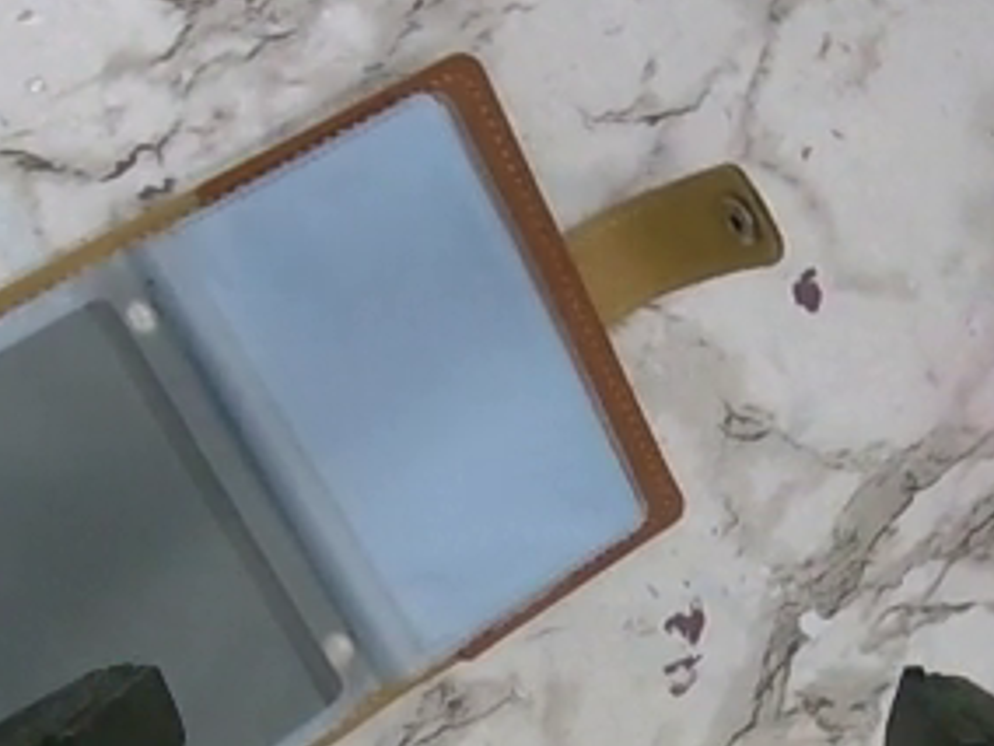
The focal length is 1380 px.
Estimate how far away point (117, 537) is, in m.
0.238
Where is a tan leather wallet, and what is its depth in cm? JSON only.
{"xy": [292, 436], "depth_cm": 25.1}
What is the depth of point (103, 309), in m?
0.233
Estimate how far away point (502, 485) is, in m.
0.269
